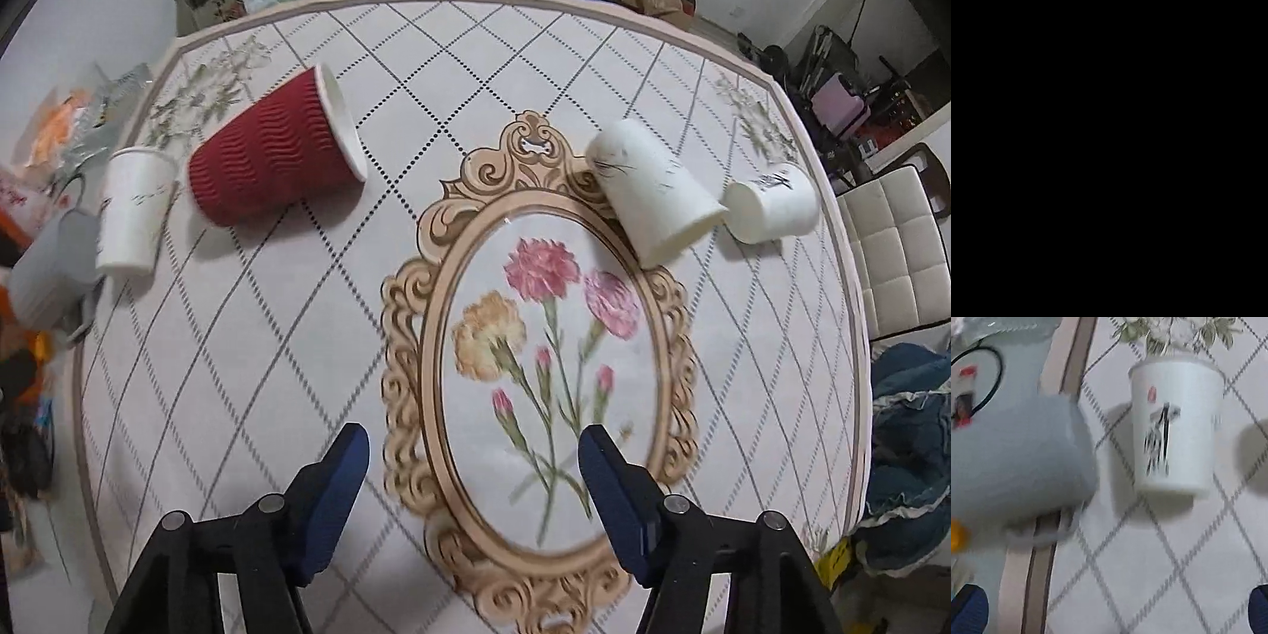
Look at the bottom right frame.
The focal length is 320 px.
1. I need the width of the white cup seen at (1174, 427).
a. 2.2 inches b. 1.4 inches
a. 2.2 inches
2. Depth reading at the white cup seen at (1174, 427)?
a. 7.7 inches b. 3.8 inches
a. 7.7 inches
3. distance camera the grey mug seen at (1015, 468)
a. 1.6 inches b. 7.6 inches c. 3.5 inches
b. 7.6 inches
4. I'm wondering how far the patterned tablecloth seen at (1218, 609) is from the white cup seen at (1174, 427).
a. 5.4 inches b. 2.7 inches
a. 5.4 inches
